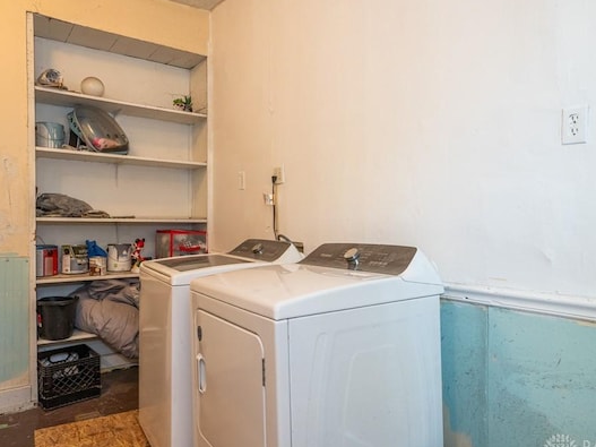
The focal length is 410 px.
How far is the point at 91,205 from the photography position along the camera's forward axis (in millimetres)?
3125

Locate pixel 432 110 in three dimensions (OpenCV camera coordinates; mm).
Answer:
(512, -430, 1557)

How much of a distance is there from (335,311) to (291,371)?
0.67ft

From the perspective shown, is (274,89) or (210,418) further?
(274,89)

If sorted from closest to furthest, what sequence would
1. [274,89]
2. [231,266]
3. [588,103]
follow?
[588,103], [231,266], [274,89]

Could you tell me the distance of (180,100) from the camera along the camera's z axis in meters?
3.34

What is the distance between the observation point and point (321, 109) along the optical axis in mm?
2097

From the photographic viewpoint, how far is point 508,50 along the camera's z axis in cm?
131

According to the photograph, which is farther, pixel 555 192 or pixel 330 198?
pixel 330 198

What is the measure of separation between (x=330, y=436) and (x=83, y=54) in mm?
3140

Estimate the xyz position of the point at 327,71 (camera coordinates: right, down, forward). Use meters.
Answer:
(0.15, -0.76, 2.06)

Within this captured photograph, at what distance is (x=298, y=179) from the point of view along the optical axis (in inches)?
89.7

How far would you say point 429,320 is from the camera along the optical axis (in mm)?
1403

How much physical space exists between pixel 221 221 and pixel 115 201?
2.80ft

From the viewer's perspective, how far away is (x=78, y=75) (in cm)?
305

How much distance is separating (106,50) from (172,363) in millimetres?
2547

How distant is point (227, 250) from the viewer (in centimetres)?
299

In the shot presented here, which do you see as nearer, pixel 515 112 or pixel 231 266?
pixel 515 112

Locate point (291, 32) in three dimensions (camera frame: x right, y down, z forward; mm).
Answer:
(-37, -1076, 2326)

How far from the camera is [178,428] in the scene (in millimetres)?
1727

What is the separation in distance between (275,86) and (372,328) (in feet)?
5.55

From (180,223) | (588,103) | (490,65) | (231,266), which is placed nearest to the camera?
(588,103)

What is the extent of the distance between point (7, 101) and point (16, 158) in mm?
343
